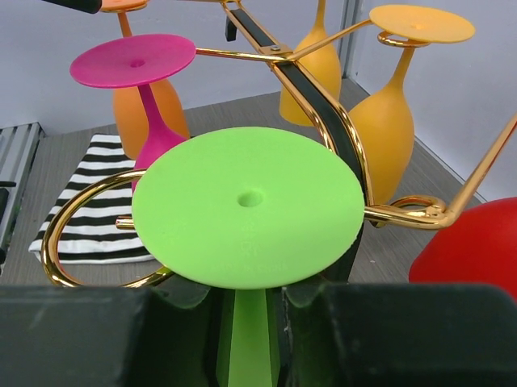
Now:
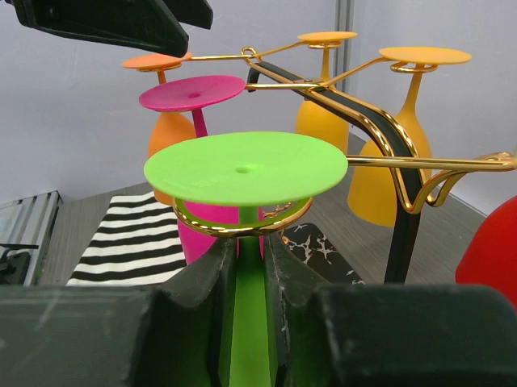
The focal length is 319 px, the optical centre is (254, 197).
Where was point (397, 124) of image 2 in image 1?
[350, 126]
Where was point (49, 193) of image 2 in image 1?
[30, 125]
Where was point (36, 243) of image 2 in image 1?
[15, 180]
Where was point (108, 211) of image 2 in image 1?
[88, 151]
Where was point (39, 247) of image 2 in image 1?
[17, 184]
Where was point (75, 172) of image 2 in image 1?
[56, 104]
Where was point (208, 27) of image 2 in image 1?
out of view
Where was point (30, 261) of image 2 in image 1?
[8, 198]
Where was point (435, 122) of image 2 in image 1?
[440, 84]
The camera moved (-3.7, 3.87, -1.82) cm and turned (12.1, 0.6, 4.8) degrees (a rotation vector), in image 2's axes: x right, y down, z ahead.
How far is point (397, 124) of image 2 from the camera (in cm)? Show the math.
Match in image 1: (350, 126)
Lens distortion: small
Without the rotation = (350, 126) rotated by (-12.1, -0.6, -4.8) degrees = (341, 187)
Parallax in y = 187 - 124 = 63 px
Pixels from centre = 187 - 197 = -10 px
Depth = (focal length * move down - pixels from centre * move ahead) / parallax = (319 * 3.87 - (-10) * (-1.82)) / 63 = (1234.53 - 18.2) / 63 = 1216.33 / 63 = 19.3 cm
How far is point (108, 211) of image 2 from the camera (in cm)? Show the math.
Match in image 1: (88, 151)
Lens distortion: small
Without the rotation = (88, 151) rotated by (-12.1, -0.6, -4.8) degrees = (84, 233)
Parallax in x = 84 - 108 = -24 px
Pixels from centre = 84 - 254 = -170 px
Depth = (focal length * move right - pixels from centre * move ahead) / parallax = (319 * (-3.7) - (-170) * (-1.82)) / (-24) = (-1180.3 - 309.4) / (-24) = -1489.7 / (-24) = 62.1 cm
